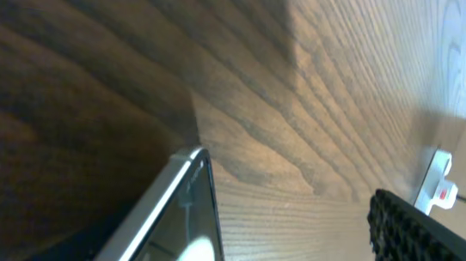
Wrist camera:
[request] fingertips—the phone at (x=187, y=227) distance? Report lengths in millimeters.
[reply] 26 mm
